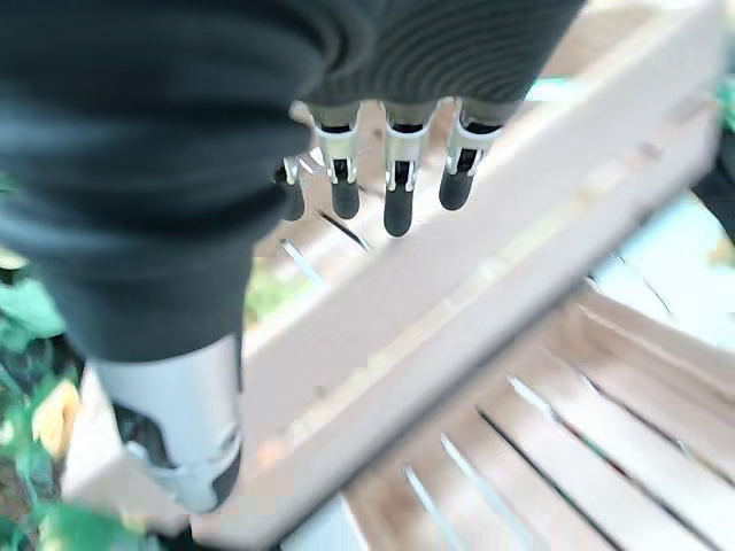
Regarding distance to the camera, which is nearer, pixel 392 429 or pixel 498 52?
pixel 498 52

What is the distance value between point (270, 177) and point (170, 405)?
0.143 ft

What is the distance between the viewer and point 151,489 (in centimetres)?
13.6

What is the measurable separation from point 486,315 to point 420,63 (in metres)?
0.149

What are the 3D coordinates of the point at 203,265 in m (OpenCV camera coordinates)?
(-0.022, -0.004, 0.054)

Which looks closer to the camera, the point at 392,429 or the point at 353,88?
the point at 353,88

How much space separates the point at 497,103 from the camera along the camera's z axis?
0.267 feet

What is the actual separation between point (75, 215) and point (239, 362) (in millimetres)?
39

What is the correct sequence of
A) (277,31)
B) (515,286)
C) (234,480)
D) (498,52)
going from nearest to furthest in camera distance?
(277,31) → (498,52) → (234,480) → (515,286)

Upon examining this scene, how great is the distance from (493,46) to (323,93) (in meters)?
0.033

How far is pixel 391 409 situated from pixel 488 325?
0.071 meters

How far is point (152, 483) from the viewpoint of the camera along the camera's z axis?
0.134m

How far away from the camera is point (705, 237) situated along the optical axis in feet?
0.749

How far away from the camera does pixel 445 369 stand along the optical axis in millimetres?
202

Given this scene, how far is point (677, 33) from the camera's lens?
150mm

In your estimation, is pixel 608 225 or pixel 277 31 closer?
pixel 277 31

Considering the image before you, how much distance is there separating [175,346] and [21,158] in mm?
32

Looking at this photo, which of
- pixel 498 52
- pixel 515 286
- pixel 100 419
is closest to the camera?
pixel 498 52

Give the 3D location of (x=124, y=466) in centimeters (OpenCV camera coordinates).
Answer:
(-7.8, 6.0, 12.5)

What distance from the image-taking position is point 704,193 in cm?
23.9

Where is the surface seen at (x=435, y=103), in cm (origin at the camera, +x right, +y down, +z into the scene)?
(2.1, -4.8, 9.2)

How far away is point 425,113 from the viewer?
0.094 metres

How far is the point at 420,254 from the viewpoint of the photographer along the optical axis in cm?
14.8
